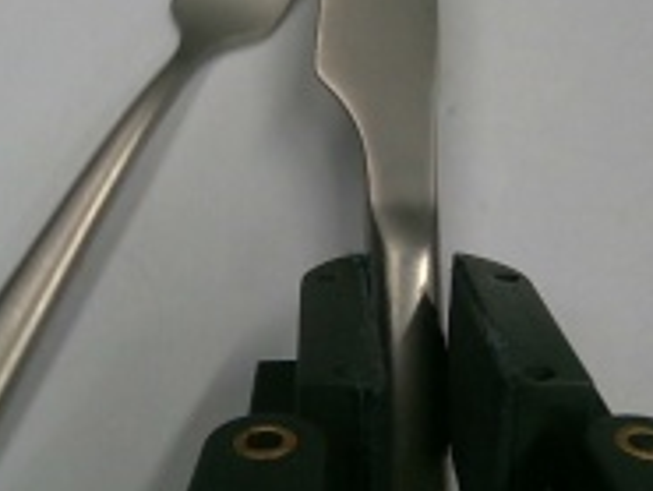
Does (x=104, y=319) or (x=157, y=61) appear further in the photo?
(x=157, y=61)

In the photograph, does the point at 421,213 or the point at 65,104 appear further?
the point at 65,104

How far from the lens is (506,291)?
0.089 m

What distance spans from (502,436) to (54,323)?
8.0 cm

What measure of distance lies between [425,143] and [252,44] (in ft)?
0.198

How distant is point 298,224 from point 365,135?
0.031 metres

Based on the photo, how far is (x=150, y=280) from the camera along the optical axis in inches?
5.07

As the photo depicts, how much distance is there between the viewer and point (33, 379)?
11.9cm

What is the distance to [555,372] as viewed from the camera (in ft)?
0.243

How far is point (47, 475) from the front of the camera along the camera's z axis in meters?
0.112

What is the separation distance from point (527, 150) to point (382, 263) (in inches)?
2.28

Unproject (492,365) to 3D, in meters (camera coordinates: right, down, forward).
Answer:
(0.017, 0.012, 0.078)

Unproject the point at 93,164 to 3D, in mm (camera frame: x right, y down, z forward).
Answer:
(-42, -15, 139)

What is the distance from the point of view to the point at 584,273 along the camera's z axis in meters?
0.132

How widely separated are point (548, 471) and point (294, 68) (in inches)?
3.97

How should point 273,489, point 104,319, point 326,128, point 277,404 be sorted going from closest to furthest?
point 273,489 < point 277,404 < point 104,319 < point 326,128

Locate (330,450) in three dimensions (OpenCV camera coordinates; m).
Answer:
(0.000, 0.020, 0.075)

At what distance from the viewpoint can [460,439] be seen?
0.087m

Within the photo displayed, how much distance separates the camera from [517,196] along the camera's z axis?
5.48 inches

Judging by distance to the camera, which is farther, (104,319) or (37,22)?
(37,22)

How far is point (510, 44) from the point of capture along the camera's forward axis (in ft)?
0.519

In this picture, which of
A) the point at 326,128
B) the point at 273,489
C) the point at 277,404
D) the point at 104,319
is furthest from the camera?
the point at 326,128
